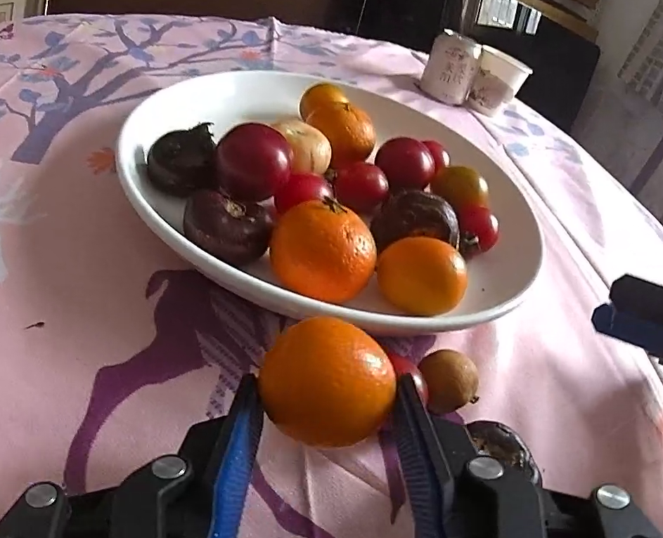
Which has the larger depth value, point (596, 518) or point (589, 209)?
point (589, 209)
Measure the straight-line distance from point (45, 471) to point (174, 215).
13.2 cm
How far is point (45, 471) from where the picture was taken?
10.9 cm
